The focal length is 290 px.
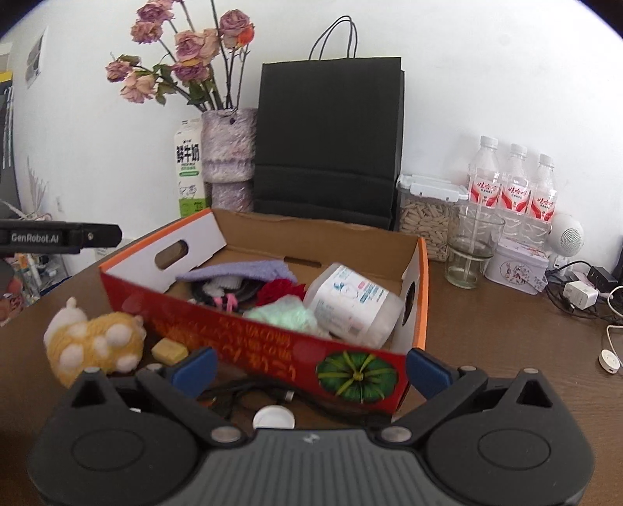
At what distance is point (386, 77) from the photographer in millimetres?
343

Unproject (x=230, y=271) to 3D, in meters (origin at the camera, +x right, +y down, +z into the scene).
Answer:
(-0.100, -0.011, 0.343)

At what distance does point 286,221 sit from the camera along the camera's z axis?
410mm

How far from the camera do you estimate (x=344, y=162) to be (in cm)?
43.8

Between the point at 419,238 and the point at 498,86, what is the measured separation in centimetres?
36.6

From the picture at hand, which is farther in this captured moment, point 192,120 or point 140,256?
point 192,120

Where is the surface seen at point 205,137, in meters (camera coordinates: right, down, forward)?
(-0.211, -0.282, 0.491)

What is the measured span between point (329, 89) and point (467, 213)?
29.0 centimetres

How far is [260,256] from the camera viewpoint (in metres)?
0.447

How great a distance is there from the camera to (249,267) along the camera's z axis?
355mm

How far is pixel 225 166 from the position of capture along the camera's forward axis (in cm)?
50.6

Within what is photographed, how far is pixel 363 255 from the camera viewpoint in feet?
1.298

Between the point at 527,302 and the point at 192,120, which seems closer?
the point at 527,302

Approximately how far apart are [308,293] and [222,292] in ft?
0.403

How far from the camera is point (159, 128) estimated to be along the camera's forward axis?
65.4 centimetres

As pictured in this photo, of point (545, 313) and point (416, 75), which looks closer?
point (545, 313)

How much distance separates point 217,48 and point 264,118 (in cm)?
16.4

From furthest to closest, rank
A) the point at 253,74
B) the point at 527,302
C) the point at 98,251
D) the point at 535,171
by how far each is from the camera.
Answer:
the point at 98,251 → the point at 253,74 → the point at 535,171 → the point at 527,302

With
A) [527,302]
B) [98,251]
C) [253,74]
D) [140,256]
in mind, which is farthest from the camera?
[98,251]

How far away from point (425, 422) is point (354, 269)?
0.356m

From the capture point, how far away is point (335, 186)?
1.515ft

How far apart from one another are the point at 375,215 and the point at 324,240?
0.361ft

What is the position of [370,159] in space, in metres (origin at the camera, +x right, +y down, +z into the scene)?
(0.090, -0.188, 0.416)
